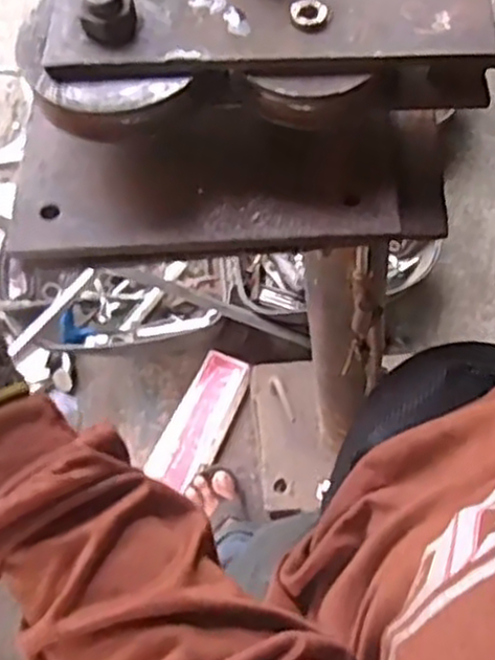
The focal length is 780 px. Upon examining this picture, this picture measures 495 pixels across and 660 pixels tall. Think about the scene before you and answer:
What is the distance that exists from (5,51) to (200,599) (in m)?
1.874

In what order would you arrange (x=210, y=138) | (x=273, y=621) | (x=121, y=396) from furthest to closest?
1. (x=121, y=396)
2. (x=210, y=138)
3. (x=273, y=621)

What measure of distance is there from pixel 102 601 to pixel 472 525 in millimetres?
186

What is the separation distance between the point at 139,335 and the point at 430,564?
123.6 centimetres

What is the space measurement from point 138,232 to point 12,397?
167 millimetres

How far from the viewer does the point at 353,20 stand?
0.485 metres

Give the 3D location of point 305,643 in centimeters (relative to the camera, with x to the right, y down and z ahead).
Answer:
(2.7, 13.5, 35.6)

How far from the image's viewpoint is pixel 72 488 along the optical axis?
0.369 m

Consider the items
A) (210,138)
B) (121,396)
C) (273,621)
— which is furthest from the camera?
(121,396)

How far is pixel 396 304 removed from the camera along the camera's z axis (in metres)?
1.443

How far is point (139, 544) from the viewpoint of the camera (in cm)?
37.7

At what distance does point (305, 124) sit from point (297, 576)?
0.291m

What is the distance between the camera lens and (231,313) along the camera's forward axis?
1341 millimetres

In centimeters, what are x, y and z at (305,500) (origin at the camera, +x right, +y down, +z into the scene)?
(9.9, 27.0, 129.0)

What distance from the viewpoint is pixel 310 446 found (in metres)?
1.290

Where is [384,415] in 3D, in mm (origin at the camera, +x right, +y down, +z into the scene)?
(103, 62, 577)

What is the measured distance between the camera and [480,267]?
146.5 cm

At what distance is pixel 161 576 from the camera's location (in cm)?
35.9

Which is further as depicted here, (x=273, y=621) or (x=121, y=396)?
(x=121, y=396)

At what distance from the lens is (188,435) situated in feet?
4.528

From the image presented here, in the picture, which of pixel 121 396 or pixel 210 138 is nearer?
pixel 210 138

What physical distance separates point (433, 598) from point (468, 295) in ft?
4.280
